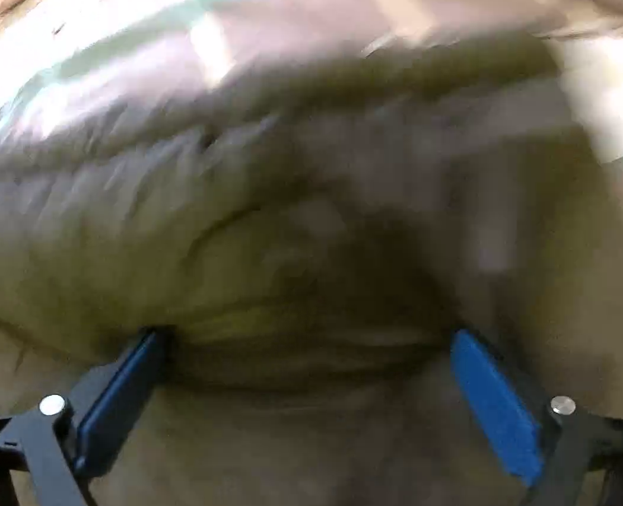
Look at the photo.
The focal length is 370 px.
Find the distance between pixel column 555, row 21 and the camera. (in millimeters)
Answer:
242 millimeters
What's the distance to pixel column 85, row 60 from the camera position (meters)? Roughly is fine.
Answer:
0.32 meters
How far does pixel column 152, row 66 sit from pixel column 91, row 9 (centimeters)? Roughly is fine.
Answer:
24 centimeters
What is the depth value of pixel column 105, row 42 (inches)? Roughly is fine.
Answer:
13 inches
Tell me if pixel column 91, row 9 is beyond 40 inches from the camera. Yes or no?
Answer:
no
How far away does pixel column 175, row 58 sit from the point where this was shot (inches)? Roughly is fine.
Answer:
12 inches
